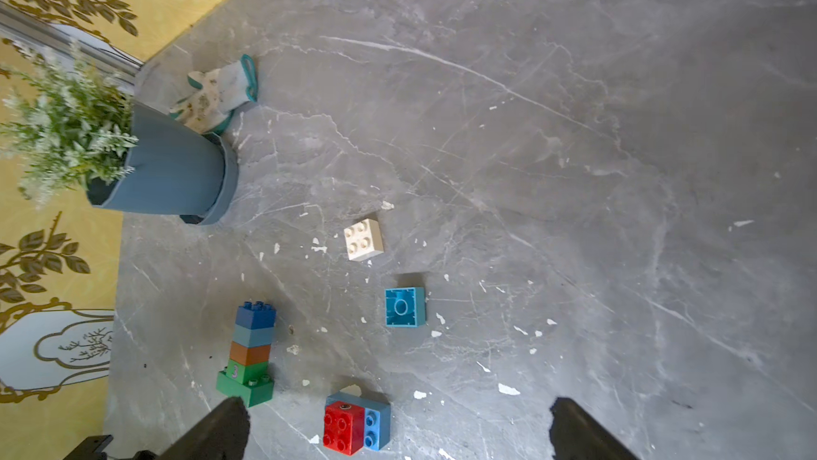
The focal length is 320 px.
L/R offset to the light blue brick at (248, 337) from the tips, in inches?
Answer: Left 6.6in.
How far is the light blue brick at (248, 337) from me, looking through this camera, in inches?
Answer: 14.3in.
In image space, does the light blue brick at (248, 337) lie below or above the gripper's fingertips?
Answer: Above.
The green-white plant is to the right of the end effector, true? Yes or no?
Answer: No.
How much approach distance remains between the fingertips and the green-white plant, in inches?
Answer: 11.0in.
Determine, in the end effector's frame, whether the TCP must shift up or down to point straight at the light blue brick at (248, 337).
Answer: Down.
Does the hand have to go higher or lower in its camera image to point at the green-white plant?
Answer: Up.
